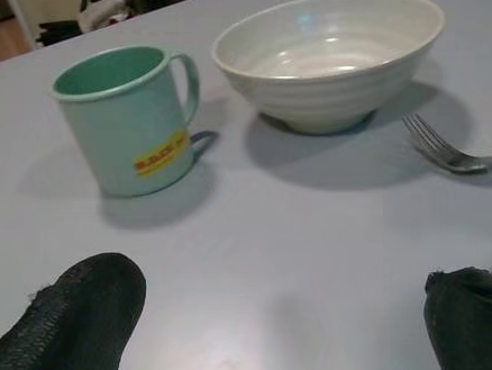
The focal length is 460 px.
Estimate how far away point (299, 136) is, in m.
0.341
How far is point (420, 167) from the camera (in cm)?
28.8
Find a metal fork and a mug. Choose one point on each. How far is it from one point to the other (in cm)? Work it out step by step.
Metal fork: pixel (437, 151), depth ≈ 29.5 cm
Mug: pixel (128, 118), depth ≈ 27.9 cm
Gap across the image ≈ 19.6 cm
Depth gap = 29.5 - 27.9 = 1.6 cm
Distance = √(gap across the image² + depth gap²) = √(19.6² + 1.6²) = 19.7 cm
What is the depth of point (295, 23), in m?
0.378
